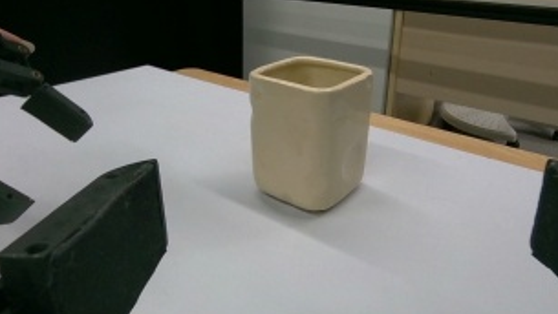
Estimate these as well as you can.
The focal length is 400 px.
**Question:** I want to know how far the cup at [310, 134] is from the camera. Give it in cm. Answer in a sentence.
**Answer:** The cup at [310, 134] appears at a camera distance of 28.6 centimetres.

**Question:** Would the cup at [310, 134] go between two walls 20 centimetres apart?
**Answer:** Yes.

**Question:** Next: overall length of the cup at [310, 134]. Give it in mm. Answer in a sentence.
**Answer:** In the real world, the longest dimension of the cup at [310, 134] is about 134 millimetres.

